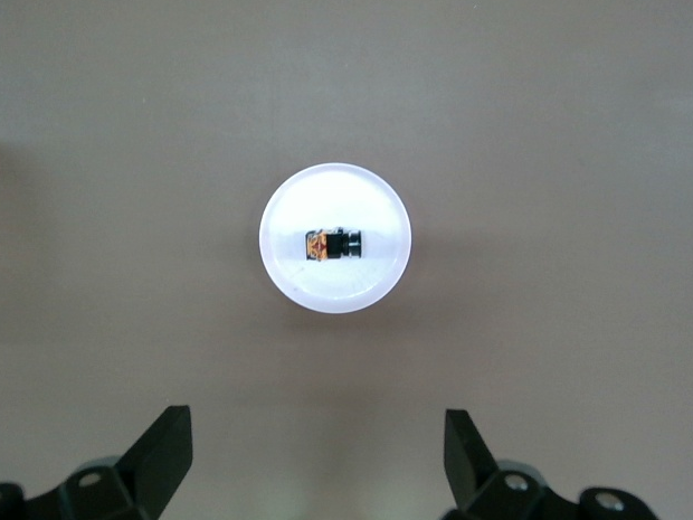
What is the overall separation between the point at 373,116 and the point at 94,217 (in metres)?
0.369

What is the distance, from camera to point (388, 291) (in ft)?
1.851

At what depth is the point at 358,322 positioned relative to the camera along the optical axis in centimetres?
57.4

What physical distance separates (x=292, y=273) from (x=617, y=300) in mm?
432

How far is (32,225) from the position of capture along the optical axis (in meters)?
0.544

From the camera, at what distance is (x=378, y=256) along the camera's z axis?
0.547m

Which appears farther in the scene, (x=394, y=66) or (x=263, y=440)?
(x=263, y=440)

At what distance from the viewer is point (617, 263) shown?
558 millimetres

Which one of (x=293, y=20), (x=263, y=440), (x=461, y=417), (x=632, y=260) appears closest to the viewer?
(x=461, y=417)

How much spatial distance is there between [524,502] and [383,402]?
1.709 ft

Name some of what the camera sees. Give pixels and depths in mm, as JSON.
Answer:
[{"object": "plate", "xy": [338, 292], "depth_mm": 559}]

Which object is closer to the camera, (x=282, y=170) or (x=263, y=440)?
(x=282, y=170)

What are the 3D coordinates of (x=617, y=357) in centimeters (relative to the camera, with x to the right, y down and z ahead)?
(37.3, 13.4, 58.6)

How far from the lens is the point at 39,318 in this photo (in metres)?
0.570

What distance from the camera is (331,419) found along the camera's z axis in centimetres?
60.4

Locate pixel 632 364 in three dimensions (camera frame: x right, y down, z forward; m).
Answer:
(0.395, 0.144, 0.588)

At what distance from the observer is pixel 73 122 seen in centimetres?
51.8

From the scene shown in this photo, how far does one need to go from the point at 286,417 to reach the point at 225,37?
0.492 m
